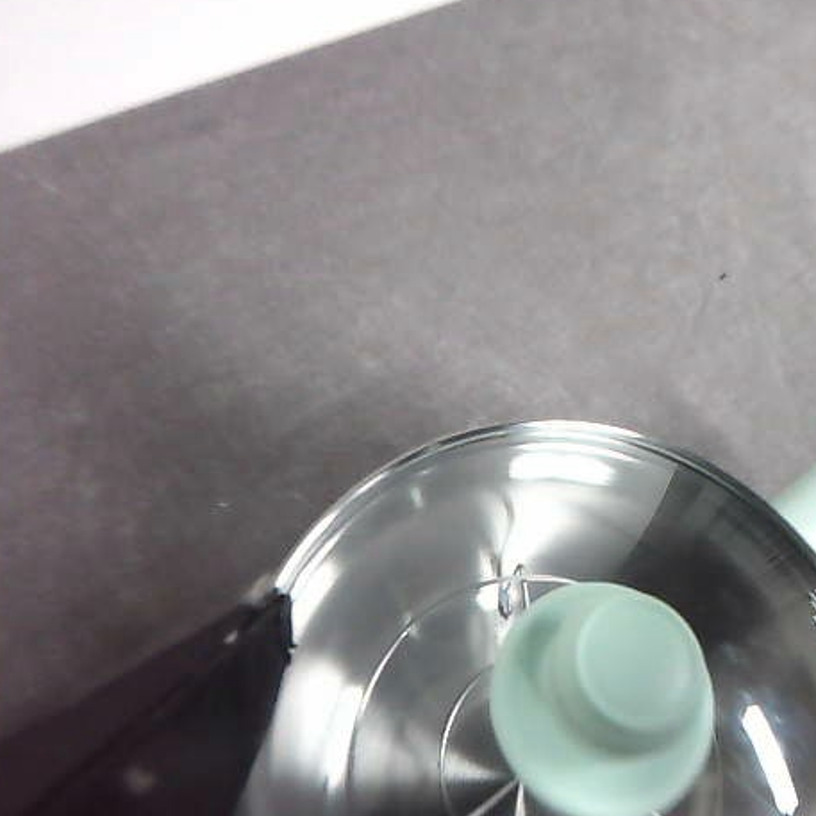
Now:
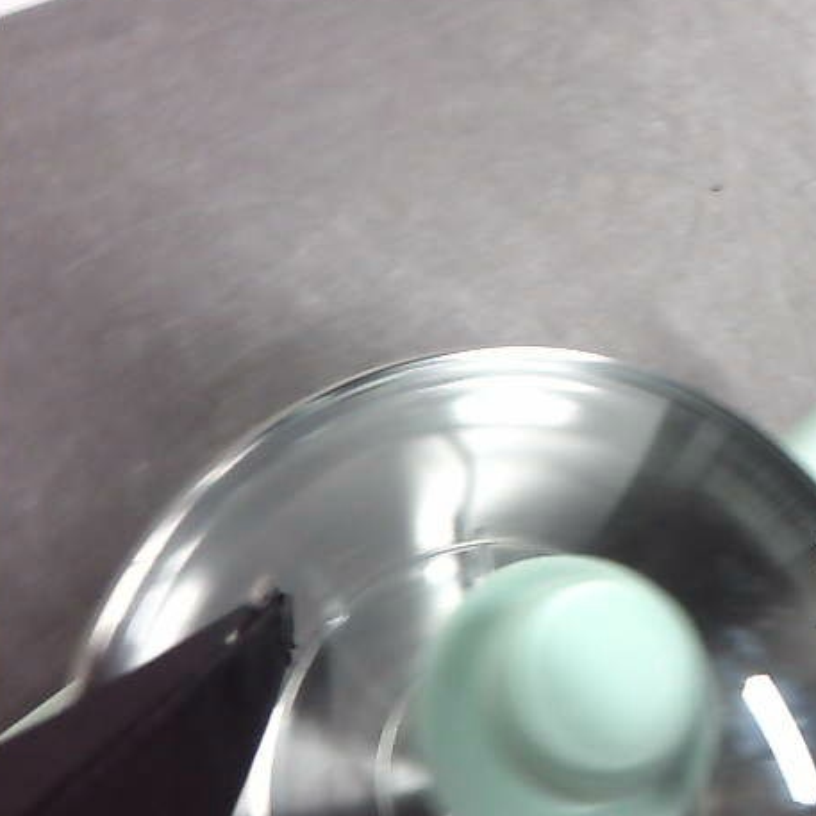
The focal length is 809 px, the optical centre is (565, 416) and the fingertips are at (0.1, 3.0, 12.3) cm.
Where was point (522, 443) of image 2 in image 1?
[559, 496]
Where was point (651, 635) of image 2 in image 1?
[672, 637]
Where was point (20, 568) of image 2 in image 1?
[119, 585]
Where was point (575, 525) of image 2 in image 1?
[600, 564]
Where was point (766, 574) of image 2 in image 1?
[756, 610]
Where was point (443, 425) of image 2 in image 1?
[503, 481]
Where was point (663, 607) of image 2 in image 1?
[679, 621]
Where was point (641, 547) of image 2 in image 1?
[655, 581]
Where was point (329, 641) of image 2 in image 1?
[402, 649]
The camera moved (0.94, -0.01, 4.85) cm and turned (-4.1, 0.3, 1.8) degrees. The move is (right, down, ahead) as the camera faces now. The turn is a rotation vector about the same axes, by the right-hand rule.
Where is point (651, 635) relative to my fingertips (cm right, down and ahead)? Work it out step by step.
In image 1: (672, 637)
Lens distortion: small
With the camera's turn undone = (672, 637) rotated by (4.1, -0.3, -1.8) degrees = (672, 572)
Shift in y = 572 - 635 = -63 px
Pixels from centre = 572 - 416 = 156 px
Depth = (focal length * move down - pixels from centre * move ahead) / shift = (809 * (-0.01) - 156 * 4.85) / (-63) = (-8.09 - 756.6) / (-63) = -764.69 / (-63) = 12.1 cm
Right of the camera = (x - centre x) * depth / focal length = (651 - 565) * 12.1 / 809 = 1.3 cm
Down from the camera = (y - centre y) * depth / focal length = (635 - 416) * 12.1 / 809 = 3.3 cm
Offset = (right, down, depth) - fingertips = (1.3, 3.3, 12.1) - (0.1, 3.0, 12.3) = (1.2, 0.3, -0.2) cm
Between the fingers? yes
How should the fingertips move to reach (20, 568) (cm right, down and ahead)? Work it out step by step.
In image 1: (119, 585)
Lens distortion: small
With the camera's turn undone = (119, 585) rotated by (4.1, -0.3, -1.8) degrees = (124, 540)
Shift in x = 124 - 20 = 104 px
Pixels from centre = 124 - 565 = -441 px
Depth = (focal length * move right - pixels from centre * move ahead) / shift = (809 * 0.94 - (-441) * 4.85) / 104 = (760.46 - (-2138.85)) / 104 = 2899.31 / 104 = 27.9 cm
Right of the camera = (x - centre x) * depth / focal length = (20 - 565) * 27.9 / 809 = -18.8 cm
Down from the camera = (y - centre y) * depth / focal length = (568 - 416) * 27.9 / 809 = 5.2 cm
Offset = (right, down, depth) - fingertips = (-18.8, 5.2, 27.9) - (0.1, 3.0, 12.3) = (-18.9, 2.2, 15.6) cm
Between the fingers? no
